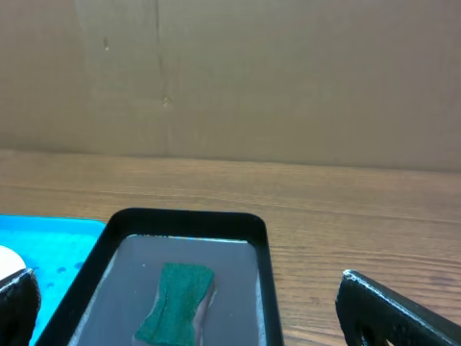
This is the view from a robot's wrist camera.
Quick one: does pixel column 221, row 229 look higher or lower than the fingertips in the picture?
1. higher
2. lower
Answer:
1
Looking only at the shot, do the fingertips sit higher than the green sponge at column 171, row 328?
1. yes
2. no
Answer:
1
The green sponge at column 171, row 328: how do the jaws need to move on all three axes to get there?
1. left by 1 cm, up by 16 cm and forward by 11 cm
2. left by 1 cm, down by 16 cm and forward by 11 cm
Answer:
2
